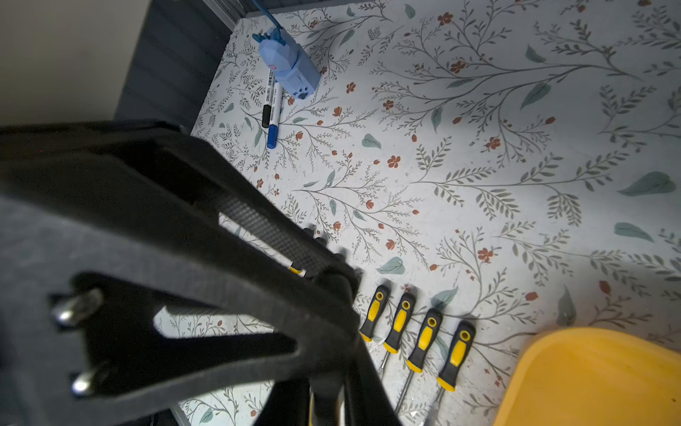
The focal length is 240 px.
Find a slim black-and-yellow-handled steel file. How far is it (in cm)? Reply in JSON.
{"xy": [464, 334], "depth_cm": 22.9}
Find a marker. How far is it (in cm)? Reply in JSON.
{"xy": [273, 134], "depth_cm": 42.4}
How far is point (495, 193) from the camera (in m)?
0.253
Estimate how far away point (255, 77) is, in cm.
50.7
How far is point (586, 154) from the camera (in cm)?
22.5
